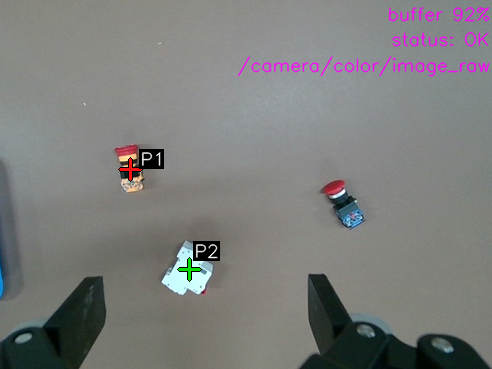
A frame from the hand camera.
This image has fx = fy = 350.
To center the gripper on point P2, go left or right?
left
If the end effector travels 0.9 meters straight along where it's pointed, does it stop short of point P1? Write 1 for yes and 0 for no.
0
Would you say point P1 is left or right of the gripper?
left
